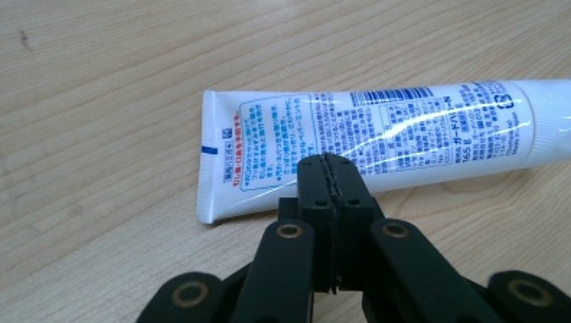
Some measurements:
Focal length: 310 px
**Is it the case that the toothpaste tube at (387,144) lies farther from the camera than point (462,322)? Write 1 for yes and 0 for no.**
1

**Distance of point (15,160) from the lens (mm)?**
136 millimeters.

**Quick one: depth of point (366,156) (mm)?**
121 millimeters.

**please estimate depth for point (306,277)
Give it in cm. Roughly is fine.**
6 centimeters.

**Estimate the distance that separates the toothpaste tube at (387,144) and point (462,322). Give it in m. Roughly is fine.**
0.08 meters.

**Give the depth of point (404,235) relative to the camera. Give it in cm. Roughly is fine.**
7 centimeters.

